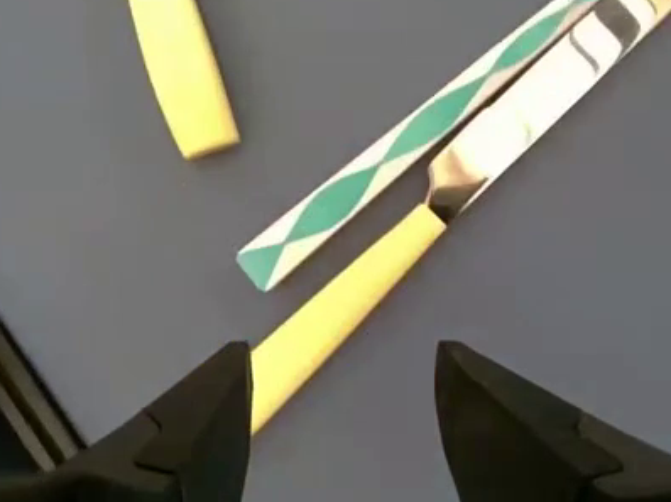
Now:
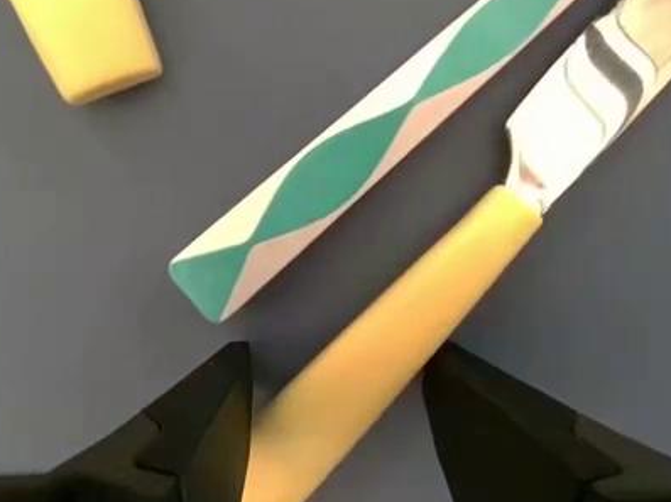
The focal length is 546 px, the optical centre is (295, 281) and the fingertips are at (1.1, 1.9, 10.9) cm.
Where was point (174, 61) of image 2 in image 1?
[246, 134]
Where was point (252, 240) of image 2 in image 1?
[286, 241]
